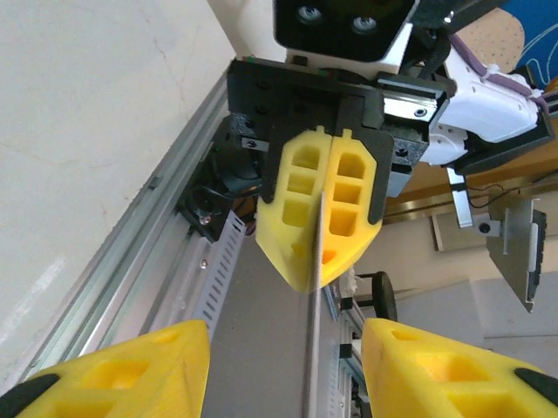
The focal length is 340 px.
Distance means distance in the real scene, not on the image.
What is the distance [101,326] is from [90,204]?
98mm

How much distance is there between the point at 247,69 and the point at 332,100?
3.9 cm

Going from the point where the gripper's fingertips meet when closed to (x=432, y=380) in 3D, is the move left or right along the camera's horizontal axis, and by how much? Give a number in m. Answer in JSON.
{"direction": "right", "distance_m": 0.026}

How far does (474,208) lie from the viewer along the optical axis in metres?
0.824

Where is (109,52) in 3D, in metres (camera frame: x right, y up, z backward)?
(-0.167, 0.153, -0.333)

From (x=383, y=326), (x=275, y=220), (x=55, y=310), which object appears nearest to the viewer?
(x=383, y=326)

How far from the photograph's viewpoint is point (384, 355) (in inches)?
2.93

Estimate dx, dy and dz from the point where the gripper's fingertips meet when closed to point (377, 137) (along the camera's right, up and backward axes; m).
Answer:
(0.039, 0.064, -0.048)

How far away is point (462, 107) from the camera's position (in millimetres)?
313

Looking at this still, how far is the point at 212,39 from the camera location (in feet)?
1.710

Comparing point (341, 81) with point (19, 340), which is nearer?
point (341, 81)

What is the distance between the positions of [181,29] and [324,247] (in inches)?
17.20

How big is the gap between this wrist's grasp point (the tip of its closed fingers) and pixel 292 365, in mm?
470

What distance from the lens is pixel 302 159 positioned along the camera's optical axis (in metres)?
0.144

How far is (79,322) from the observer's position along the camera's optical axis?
0.820 feet

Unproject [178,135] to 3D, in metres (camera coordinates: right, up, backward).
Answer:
(-0.118, 0.086, -0.401)

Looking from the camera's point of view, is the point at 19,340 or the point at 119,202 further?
the point at 119,202

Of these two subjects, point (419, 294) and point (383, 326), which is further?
point (419, 294)

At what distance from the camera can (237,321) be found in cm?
42.4

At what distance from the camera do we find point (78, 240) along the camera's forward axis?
0.864ft

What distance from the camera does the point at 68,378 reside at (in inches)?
2.46

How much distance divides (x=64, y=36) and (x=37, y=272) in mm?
202

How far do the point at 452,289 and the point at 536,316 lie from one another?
53.5 centimetres

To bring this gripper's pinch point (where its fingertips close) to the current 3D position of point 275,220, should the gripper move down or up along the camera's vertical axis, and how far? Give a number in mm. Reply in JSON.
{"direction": "up", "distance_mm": 30}

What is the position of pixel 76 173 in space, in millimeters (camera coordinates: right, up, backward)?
(-164, 28, -274)

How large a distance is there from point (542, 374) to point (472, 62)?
314 mm

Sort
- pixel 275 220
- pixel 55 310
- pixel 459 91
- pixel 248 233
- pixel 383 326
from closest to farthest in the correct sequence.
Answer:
pixel 383 326
pixel 275 220
pixel 55 310
pixel 459 91
pixel 248 233
